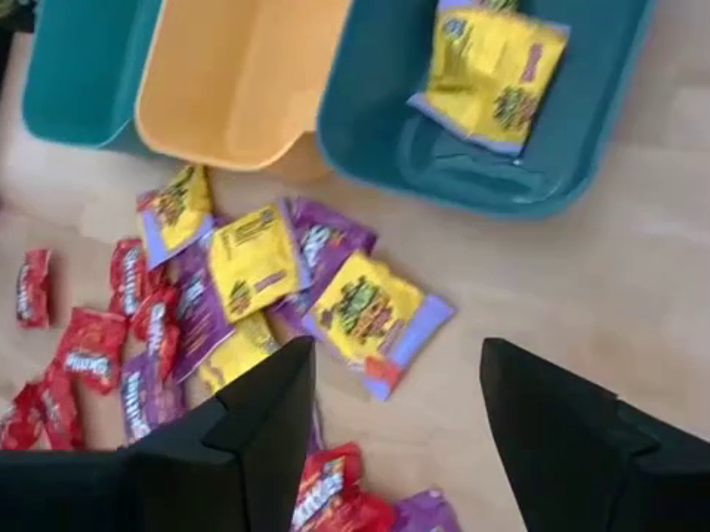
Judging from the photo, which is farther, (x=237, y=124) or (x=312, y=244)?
(x=237, y=124)

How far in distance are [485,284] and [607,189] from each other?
85mm

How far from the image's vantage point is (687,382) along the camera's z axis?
0.24m

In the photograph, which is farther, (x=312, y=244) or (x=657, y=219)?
(x=312, y=244)

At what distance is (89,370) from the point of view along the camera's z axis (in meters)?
0.44

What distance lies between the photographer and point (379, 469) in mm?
313

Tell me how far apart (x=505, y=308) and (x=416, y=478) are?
12.1cm

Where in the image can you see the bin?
(590, 133)

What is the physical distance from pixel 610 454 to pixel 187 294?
36.5cm

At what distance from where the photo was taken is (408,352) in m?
0.30

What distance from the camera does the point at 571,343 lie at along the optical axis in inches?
10.53

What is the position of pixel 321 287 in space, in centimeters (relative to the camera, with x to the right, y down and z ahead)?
(-2.3, 1.5, 33.2)

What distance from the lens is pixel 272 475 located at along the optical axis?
2.77 inches

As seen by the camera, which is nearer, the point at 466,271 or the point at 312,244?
the point at 466,271

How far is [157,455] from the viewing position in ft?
0.12

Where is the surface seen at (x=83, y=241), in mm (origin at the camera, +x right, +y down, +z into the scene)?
(-270, -24, 475)

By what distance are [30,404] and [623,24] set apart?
0.58m

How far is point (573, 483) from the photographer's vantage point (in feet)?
0.23
